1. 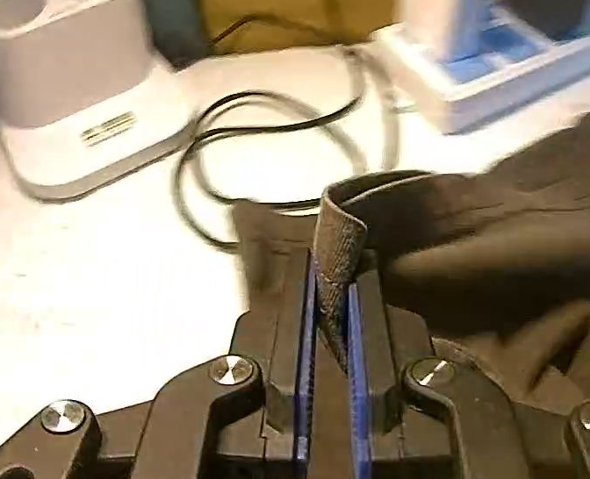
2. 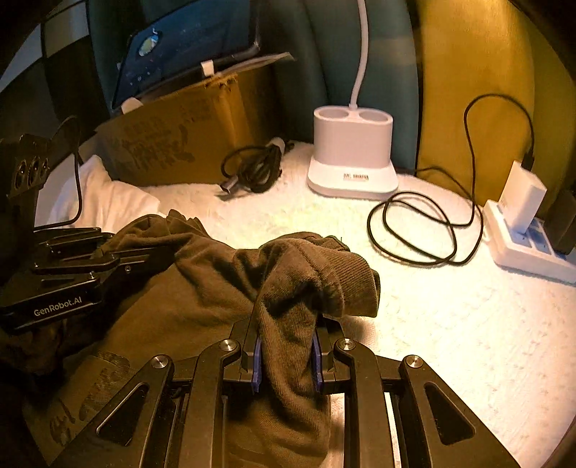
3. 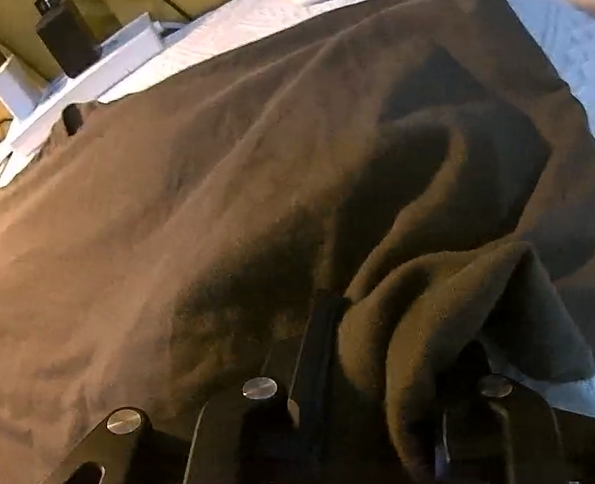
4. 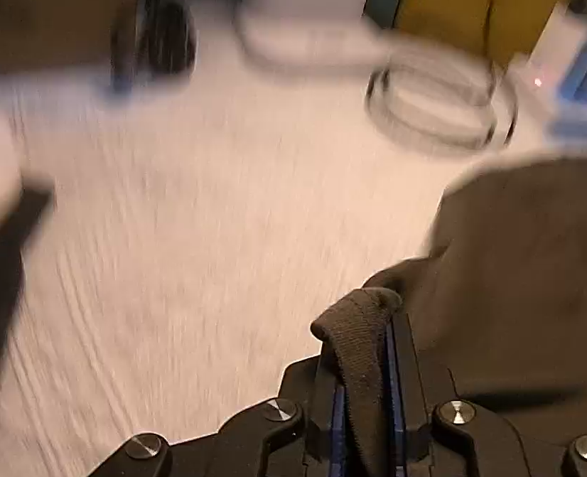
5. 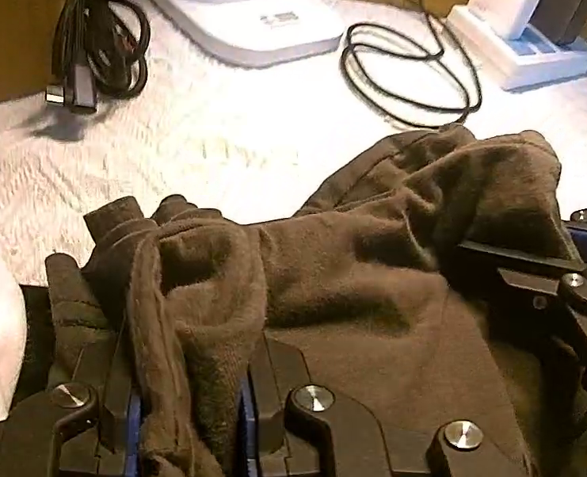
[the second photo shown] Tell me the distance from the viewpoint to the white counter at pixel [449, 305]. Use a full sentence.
The white counter at pixel [449, 305] lies at roughly 0.125 meters from the camera.

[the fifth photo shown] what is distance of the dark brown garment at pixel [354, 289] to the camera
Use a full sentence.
The dark brown garment at pixel [354, 289] is at a depth of 0.138 meters.

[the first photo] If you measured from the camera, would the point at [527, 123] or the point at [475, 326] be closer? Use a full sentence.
From the camera's viewpoint, the closer of the point at [527, 123] and the point at [475, 326] is the point at [475, 326].

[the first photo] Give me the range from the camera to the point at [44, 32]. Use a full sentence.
Judging by eye, the point at [44, 32] is 0.213 meters from the camera.

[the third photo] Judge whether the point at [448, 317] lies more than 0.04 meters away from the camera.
Yes

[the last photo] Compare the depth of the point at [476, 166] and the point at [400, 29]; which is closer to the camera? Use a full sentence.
Of the point at [476, 166] and the point at [400, 29], the shallower in depth is the point at [476, 166].

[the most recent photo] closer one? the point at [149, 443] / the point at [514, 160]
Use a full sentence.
In the comparison between the point at [149, 443] and the point at [514, 160], the closer to the camera is the point at [149, 443].

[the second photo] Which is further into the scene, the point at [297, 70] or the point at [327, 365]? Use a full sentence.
From the camera's viewpoint, the farther of the point at [297, 70] and the point at [327, 365] is the point at [297, 70].

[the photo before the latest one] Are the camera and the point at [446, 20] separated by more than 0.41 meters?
No

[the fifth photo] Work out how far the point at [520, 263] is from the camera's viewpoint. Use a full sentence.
The depth at the point at [520, 263] is 0.152 meters.

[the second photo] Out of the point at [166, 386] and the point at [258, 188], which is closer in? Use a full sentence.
Out of the point at [166, 386] and the point at [258, 188], closest to the camera is the point at [166, 386].

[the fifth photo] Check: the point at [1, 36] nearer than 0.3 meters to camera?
Yes

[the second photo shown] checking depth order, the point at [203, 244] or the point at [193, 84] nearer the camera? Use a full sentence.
Comparing the point at [203, 244] with the point at [193, 84], the nearer to the camera is the point at [203, 244].

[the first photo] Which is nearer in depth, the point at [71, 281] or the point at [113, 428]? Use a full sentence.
Of the point at [71, 281] and the point at [113, 428], the one in front from the camera's view is the point at [113, 428].

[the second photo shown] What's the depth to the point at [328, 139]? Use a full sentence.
Measured from the camera, the point at [328, 139] is 0.217 meters away.

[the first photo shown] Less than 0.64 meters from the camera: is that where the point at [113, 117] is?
Yes

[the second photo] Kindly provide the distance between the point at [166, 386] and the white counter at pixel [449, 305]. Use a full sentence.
The vector from the point at [166, 386] to the white counter at pixel [449, 305] has a length of 0.173 meters.

